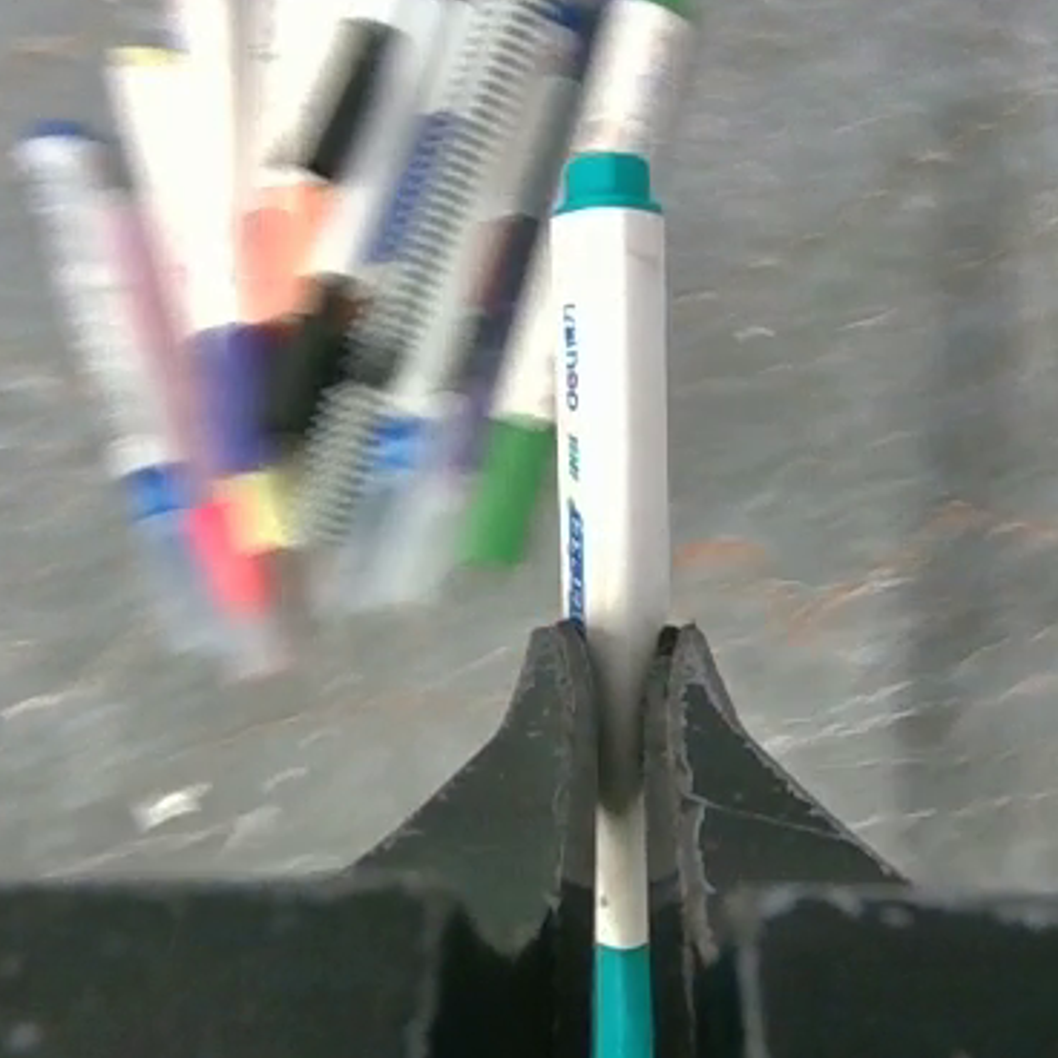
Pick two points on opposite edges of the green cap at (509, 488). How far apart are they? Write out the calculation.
True size ≈ 3.0 cm
Edges: (491, 563), (526, 421)
Size in pixels = √((526 − 491)² + (563 − 421)²) = 146 px
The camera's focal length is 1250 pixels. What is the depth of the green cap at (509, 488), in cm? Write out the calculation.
Distance from the camera = focal length × true size ÷ size in pixels = 1250 × 3.0 ÷ 146 = 25.7 cm
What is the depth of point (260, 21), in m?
0.28
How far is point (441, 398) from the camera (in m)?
0.26
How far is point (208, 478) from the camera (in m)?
0.27
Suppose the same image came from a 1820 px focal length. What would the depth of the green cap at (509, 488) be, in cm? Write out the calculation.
Distance from the camera = focal length × true size ÷ size in pixels = 1820 × 3.0 ÷ 146 = 37.4 cm
